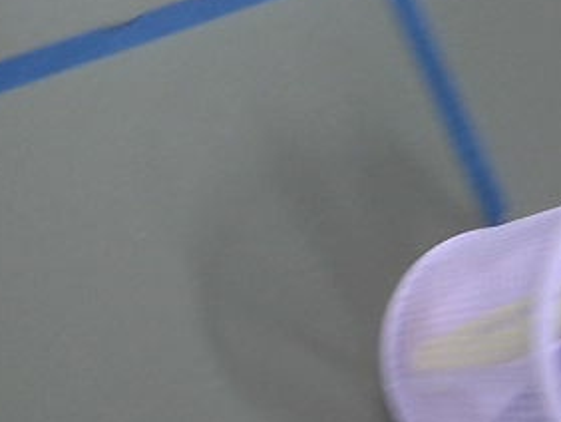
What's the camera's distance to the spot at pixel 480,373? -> Looks like 241mm.
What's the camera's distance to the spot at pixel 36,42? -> Looks like 280mm.
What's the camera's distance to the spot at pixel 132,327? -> Looks like 275mm.
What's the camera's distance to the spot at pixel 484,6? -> Looks like 323mm.
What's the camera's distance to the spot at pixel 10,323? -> Looks like 265mm.
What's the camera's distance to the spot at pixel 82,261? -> Looks like 274mm.
